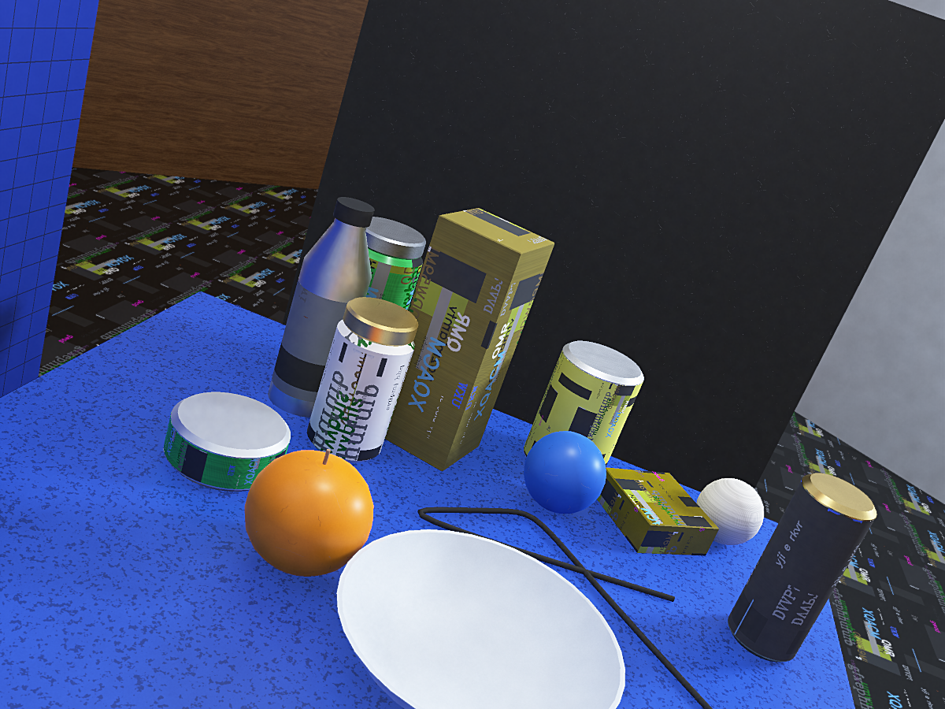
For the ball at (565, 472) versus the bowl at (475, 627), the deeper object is the ball.
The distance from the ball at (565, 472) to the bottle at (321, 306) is 23.1 cm.
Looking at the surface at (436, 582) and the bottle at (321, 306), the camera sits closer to the surface at (436, 582).
